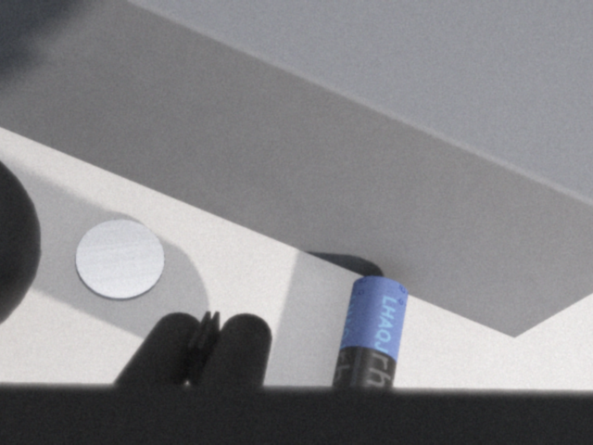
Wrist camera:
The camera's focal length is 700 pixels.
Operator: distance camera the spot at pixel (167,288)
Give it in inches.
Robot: about 6.7 in
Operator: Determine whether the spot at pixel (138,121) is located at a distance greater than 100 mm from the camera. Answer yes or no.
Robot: yes
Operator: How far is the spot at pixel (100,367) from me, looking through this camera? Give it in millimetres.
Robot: about 157 mm
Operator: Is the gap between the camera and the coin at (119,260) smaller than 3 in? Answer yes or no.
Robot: no
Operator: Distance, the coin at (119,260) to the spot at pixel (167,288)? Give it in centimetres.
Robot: about 1.3 cm
